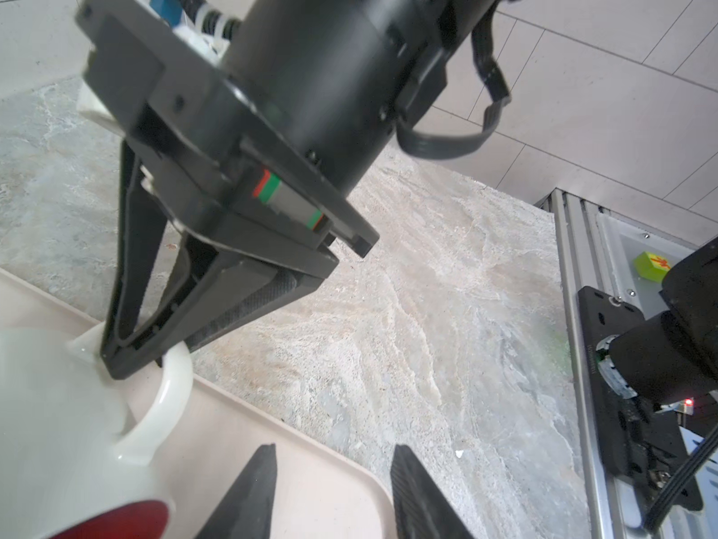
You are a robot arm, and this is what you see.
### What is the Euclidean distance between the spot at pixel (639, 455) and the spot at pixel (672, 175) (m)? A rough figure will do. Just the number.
0.40

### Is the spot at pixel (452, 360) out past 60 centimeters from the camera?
No

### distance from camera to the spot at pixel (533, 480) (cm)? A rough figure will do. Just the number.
23

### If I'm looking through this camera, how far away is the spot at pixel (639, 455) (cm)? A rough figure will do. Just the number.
26

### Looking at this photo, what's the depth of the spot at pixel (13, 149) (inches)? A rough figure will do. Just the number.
12

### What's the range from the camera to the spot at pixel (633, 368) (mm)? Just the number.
286

